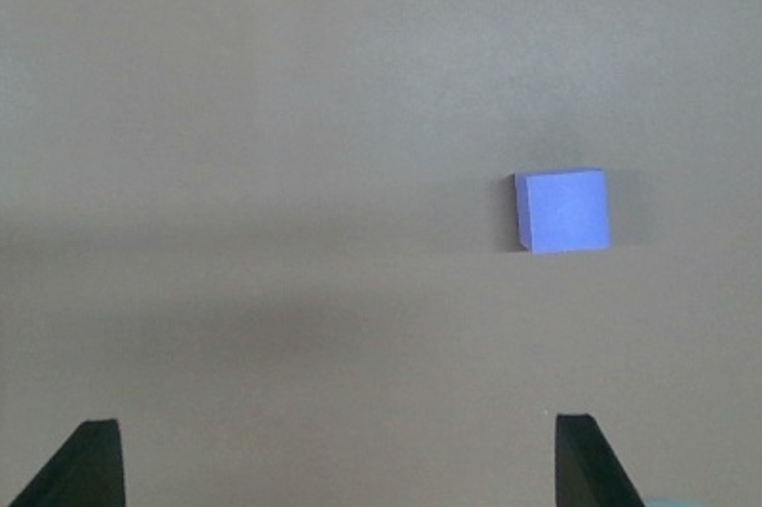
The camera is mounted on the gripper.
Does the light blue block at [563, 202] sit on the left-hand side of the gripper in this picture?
no

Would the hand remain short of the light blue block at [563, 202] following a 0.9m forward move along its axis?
no

